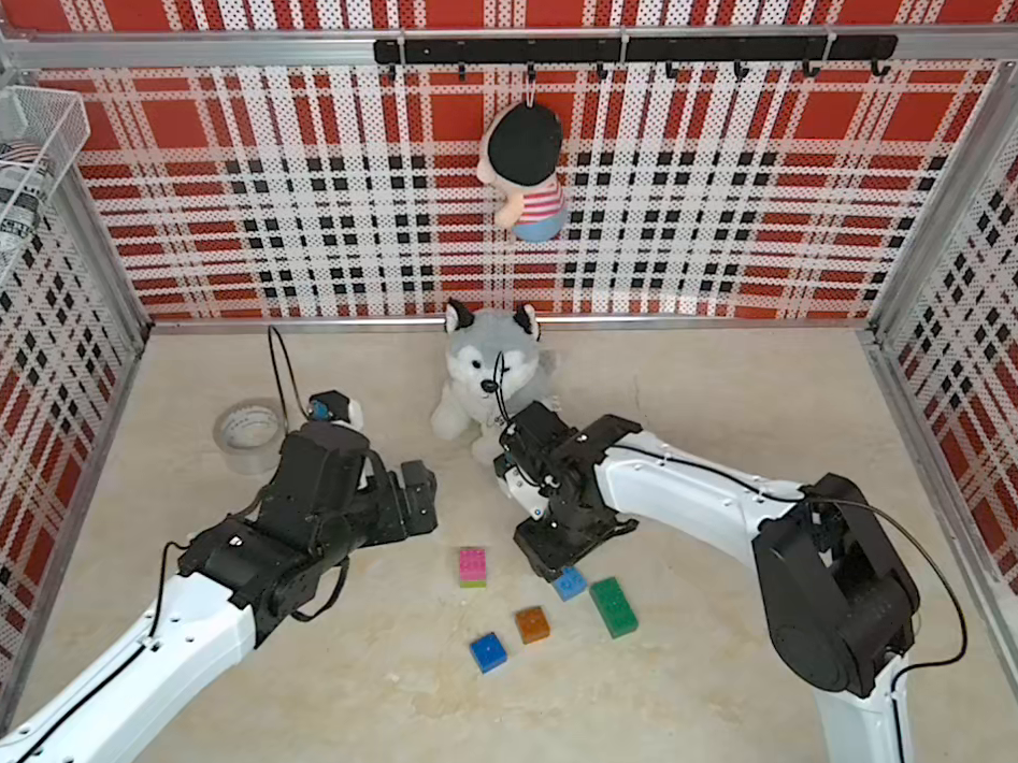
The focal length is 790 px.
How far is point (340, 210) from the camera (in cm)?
112.8
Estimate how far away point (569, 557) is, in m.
0.852
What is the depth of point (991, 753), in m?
0.839
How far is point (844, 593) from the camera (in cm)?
55.2
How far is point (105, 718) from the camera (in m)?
0.454
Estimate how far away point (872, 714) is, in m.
0.565
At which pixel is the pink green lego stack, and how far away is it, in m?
(474, 567), 0.941 m
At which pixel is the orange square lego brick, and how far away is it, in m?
(531, 623), 0.912 m
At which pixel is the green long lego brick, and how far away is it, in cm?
(611, 602), 93.0 cm
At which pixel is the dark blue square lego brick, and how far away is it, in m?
(488, 651), 0.886 m
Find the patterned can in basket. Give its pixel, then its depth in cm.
(12, 186), 78.8 cm
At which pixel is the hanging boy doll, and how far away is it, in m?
(521, 154), 0.949 m
